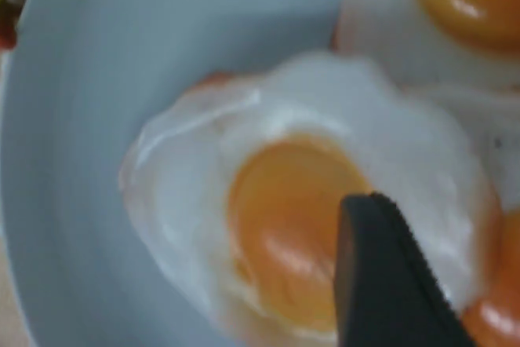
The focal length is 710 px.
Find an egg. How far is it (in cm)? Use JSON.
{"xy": [284, 140], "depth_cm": 16.2}
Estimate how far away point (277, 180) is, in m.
0.163
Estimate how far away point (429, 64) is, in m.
0.154
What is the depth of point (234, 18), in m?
0.185
